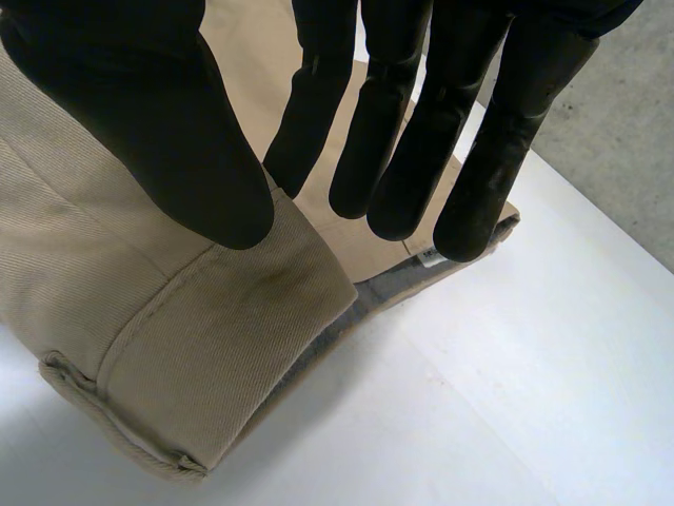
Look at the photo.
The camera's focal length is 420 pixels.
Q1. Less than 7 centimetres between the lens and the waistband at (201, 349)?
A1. No

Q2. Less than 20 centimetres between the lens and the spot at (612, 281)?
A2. No

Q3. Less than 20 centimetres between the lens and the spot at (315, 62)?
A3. Yes

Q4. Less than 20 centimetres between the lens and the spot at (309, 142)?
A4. Yes

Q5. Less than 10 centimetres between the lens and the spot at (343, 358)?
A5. No

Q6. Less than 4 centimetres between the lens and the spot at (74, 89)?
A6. No

